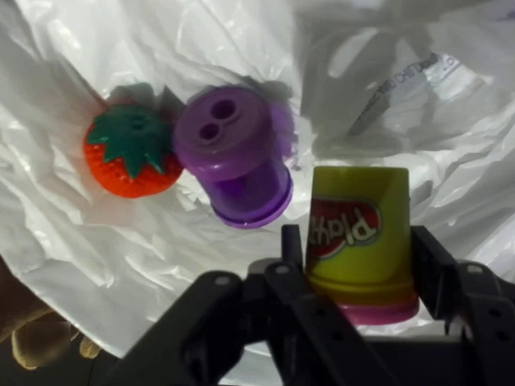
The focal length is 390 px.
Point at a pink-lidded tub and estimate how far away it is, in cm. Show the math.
Position in the image: (360, 244)
Endpoints: (352, 166), (365, 325)
Size in the image = √((365 - 352)² + (325 - 166)²) = 160 px
Physical size ≈ 5.5 cm
Depth = focal length × physical size / size in the image = 390 × 5.5 / 160 = 13.4 cm
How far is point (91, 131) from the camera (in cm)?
17.8
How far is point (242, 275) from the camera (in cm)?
26.5
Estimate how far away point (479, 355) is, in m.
0.080
